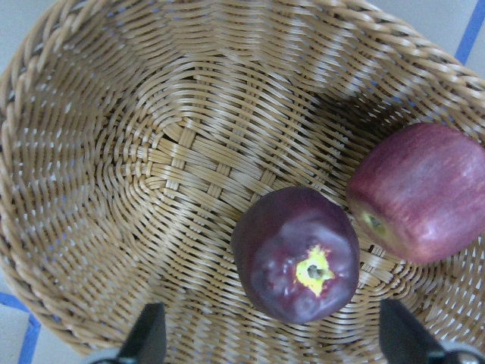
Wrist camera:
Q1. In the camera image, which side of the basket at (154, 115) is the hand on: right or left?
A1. right

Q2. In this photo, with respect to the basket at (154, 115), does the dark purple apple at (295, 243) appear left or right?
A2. right

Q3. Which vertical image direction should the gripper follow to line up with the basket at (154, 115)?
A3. up

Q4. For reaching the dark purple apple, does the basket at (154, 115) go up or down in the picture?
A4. down

